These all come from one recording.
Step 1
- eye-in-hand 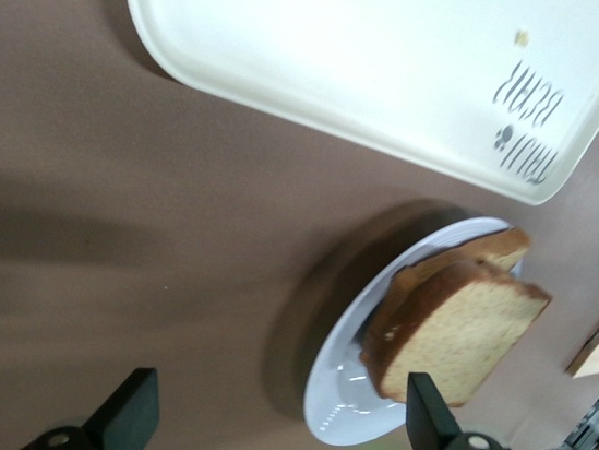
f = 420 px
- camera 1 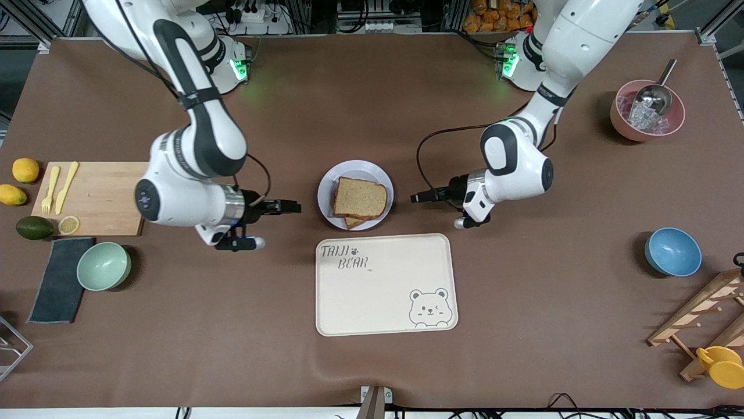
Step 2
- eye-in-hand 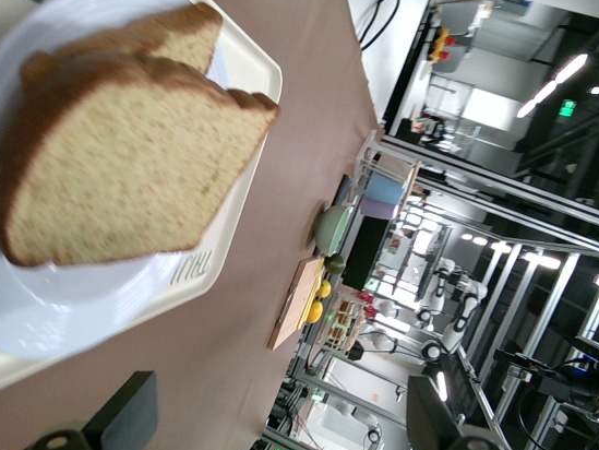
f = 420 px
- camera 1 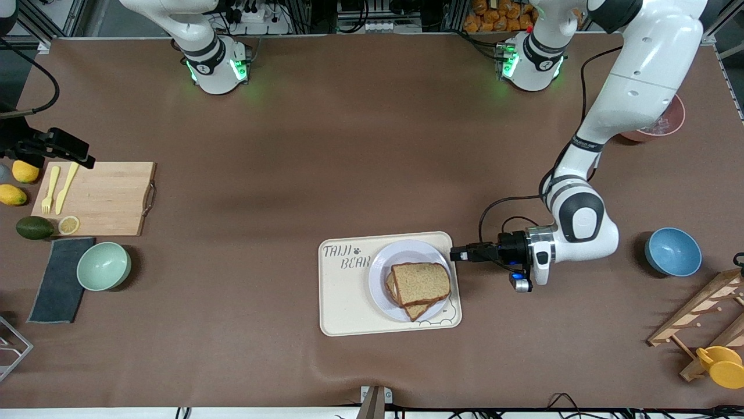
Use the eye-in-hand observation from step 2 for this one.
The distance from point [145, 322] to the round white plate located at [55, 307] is 160 mm.
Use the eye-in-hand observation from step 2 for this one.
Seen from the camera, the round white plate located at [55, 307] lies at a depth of 265 mm.
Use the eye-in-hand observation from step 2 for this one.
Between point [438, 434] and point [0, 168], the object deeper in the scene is point [0, 168].
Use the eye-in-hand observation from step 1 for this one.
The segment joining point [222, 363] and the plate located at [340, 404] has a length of 116 mm.
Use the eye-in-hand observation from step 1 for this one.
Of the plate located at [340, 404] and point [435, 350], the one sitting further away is the plate located at [340, 404].
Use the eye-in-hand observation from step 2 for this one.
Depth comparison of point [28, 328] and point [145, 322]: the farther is point [145, 322].
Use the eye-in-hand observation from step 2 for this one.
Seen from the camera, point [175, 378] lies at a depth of 546 mm.
